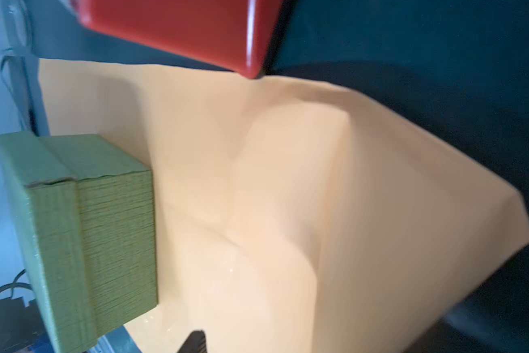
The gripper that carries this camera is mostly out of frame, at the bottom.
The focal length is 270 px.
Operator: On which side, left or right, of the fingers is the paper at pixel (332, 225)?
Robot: Right
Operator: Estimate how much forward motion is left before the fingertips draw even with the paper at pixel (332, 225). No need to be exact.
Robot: 25 mm
